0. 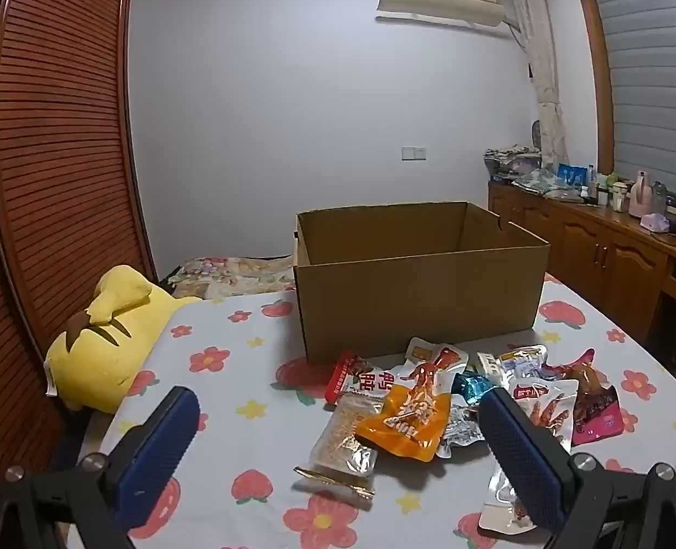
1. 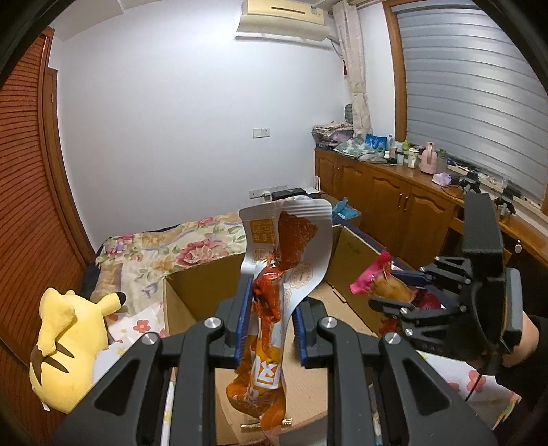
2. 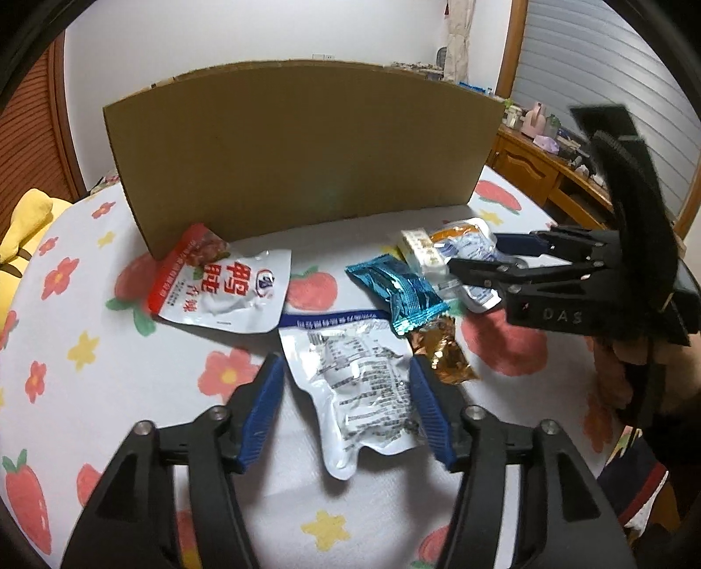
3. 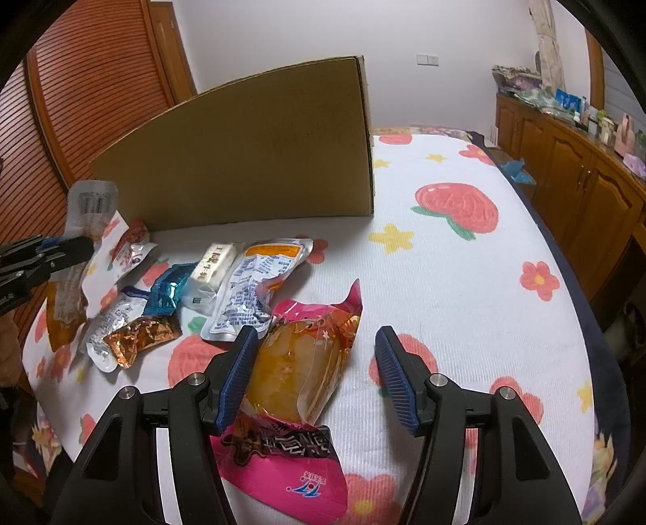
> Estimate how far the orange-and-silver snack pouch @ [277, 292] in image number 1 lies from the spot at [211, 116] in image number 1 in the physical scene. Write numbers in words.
One hundred eighty-six centimetres.
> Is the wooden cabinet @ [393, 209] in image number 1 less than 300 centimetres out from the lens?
Yes.
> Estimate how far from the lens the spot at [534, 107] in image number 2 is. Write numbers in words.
Ninety-six centimetres.
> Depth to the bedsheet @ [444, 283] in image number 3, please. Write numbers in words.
Fourteen centimetres.
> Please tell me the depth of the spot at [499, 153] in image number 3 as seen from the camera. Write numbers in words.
One hundred thirty-three centimetres.
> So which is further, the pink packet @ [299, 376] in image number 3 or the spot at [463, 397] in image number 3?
The pink packet @ [299, 376] in image number 3.
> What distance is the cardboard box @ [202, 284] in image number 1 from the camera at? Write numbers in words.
Thirty centimetres.
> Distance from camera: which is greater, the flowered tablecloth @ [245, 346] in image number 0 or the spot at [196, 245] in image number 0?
The spot at [196, 245] in image number 0.
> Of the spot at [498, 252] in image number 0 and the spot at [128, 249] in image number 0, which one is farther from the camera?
The spot at [128, 249] in image number 0.
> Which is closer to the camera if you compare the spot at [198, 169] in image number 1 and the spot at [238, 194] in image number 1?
The spot at [198, 169] in image number 1.
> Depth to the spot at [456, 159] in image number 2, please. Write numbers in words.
Twenty centimetres.
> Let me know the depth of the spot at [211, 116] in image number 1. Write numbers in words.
One hundred fifty-nine centimetres.
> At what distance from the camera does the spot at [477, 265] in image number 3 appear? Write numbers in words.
Fourteen centimetres.
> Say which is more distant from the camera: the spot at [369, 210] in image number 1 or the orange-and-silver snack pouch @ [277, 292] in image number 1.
The spot at [369, 210] in image number 1.
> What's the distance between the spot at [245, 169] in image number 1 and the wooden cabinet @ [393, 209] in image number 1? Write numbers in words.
One hundred thirty-six centimetres.
